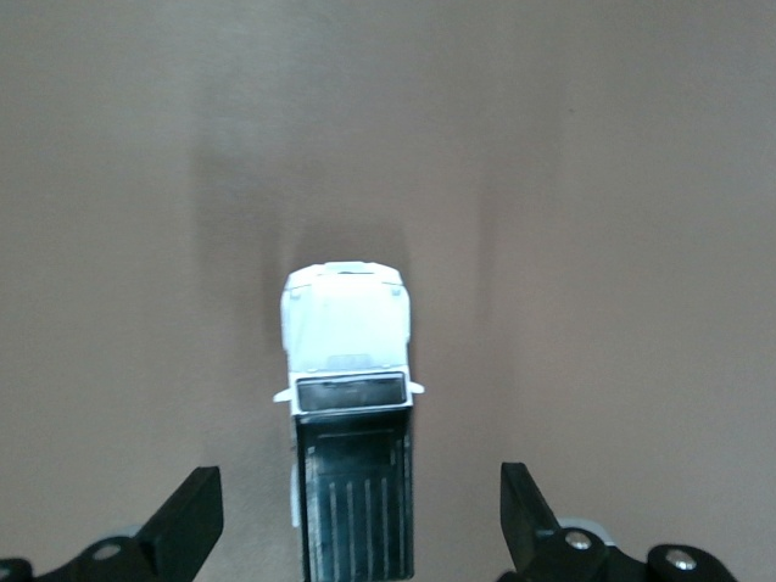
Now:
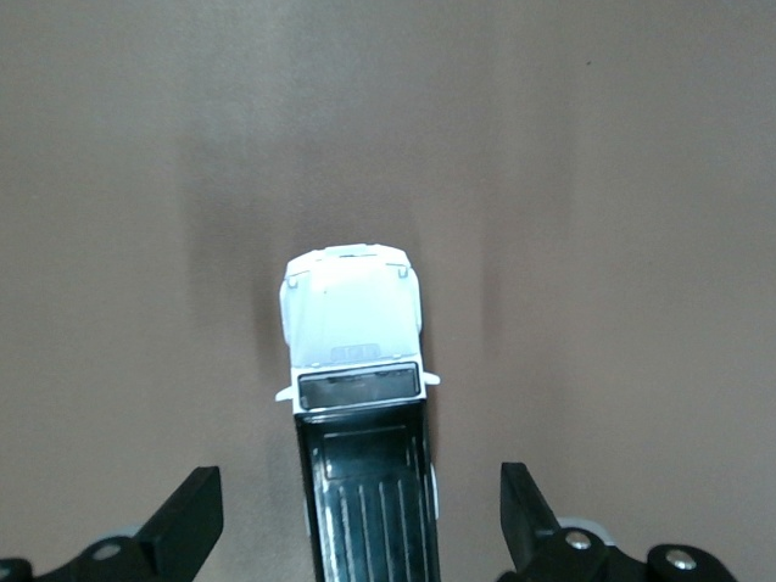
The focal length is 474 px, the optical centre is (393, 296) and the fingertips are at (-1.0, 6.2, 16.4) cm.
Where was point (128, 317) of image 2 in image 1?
[132, 314]
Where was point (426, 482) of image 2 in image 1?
[407, 479]
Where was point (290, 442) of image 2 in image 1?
[281, 437]
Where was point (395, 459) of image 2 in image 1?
[380, 458]
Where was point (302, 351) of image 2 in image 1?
[301, 357]
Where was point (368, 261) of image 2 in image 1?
[365, 278]
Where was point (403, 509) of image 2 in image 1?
[385, 504]
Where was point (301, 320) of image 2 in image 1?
[301, 329]
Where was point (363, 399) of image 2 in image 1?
[355, 404]
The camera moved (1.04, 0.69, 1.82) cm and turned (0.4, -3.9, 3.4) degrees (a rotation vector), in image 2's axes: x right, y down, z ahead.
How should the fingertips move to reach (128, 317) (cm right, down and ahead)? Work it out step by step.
Same point in image 1: (132, 314)
Lens distortion: small
Without the rotation = (132, 314) rotated by (-0.4, 3.9, -3.4) degrees = (174, 331)
Disparity in x = 174 - 128 = 46 px
Pixels from centre = 174 - 393 = -219 px
Depth = (focal length · move right - pixels from centre · move ahead) / disparity = (474 · 1.04 - (-219) · 1.82) / 46 = (492.96 - (-398.58)) / 46 = 891.54 / 46 = 19.4 cm
Right of the camera ≈ -11.0 cm
Down from the camera ≈ 0.9 cm
From the fingertips = (right, down, depth) - fingertips = (-11.0, 0.9, 19.4) - (-1.0, 6.2, 16.4) = (-10.0, -5.3, 3.0) cm
Between the fingers? no
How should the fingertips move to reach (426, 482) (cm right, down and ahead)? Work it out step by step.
Same point in image 1: (407, 479)
Lens distortion: small
Without the rotation = (407, 479) rotated by (-0.4, 3.9, -3.4) degrees = (451, 482)
Disparity in x = 451 - 426 = 25 px
Pixels from centre = 451 - 393 = 58 px
Depth = (focal length · move right - pixels from centre · move ahead) / disparity = (474 · 1.04 - 58 · 1.82) / 25 = (492.96 - 105.56) / 25 = 387.4 / 25 = 15.5 cm
Right of the camera = (x - centre x) · depth / focal length = (426 - 393) · 15.5 / 474 = 1.1 cm
Down from the camera = (y - centre y) · depth / focal length = (482 - 296) · 15.5 / 474 = 6.1 cm
From the fingertips = (right, down, depth) - fingertips = (1.1, 6.1, 15.5) - (-1.0, 6.2, 16.4) = (2.1, -0.1, -0.9) cm
Between the fingers? maybe
